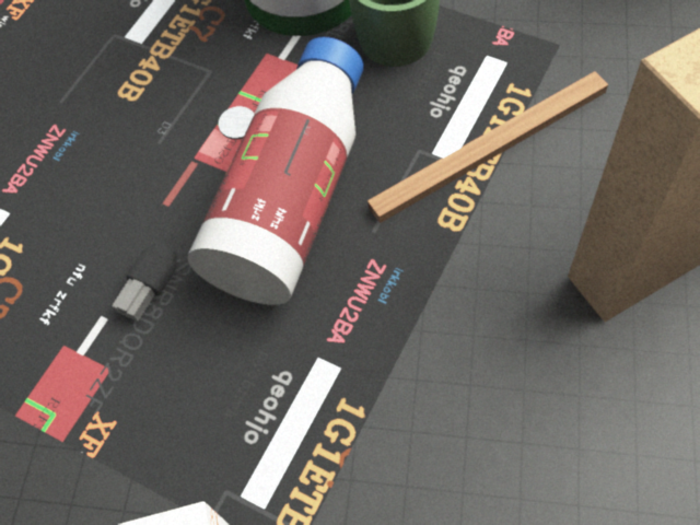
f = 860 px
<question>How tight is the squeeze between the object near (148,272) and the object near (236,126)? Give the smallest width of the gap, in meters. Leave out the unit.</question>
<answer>0.069</answer>
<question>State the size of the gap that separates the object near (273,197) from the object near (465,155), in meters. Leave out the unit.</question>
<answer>0.017</answer>
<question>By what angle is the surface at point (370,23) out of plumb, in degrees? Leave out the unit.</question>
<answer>2</answer>
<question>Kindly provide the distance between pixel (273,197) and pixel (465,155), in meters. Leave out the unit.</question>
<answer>0.103</answer>
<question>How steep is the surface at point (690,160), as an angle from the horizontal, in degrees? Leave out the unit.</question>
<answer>90</answer>
